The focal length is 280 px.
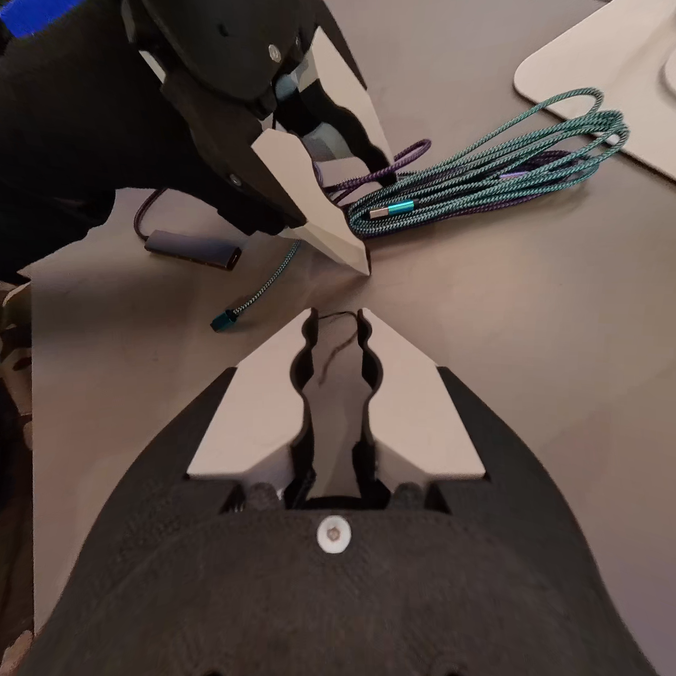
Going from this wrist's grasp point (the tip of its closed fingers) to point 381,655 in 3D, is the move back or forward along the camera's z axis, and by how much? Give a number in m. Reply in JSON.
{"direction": "back", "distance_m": 0.115}

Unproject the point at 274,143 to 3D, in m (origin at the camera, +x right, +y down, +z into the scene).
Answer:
(-0.029, -0.089, 0.130)

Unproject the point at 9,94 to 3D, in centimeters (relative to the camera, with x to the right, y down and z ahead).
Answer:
(-15.4, -11.4, 13.3)

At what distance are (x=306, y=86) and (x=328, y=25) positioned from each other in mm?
30

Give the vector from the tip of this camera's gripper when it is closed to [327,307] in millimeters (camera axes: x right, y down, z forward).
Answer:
(-8, -6, 48)

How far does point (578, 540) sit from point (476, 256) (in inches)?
6.49

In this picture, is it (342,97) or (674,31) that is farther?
(674,31)

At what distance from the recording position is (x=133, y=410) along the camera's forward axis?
215 millimetres

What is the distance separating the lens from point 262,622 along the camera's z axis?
0.131ft

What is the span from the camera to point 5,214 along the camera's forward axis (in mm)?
178

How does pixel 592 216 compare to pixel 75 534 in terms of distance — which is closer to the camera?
pixel 592 216

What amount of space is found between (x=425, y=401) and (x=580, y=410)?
0.114m

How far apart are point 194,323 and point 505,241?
233mm

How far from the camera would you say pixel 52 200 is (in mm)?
179

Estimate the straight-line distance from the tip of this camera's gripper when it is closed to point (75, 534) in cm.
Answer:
23.6

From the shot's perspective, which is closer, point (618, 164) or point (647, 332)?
point (647, 332)

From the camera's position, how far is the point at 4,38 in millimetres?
198

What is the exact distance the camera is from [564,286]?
0.532ft

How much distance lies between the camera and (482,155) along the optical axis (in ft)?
0.593

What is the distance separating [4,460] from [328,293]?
0.346 m

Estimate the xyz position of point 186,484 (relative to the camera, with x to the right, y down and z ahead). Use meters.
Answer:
(-0.032, 0.031, 0.060)

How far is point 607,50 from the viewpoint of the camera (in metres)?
0.204

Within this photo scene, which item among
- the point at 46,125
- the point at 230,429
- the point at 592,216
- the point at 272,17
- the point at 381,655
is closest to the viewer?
the point at 381,655

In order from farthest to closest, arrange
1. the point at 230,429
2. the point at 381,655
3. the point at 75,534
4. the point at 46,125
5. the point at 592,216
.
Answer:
the point at 75,534, the point at 592,216, the point at 46,125, the point at 230,429, the point at 381,655

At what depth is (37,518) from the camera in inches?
8.06

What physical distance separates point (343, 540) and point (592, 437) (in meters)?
0.147

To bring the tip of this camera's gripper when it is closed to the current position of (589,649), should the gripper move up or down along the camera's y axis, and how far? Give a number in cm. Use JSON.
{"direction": "down", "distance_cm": 5.7}
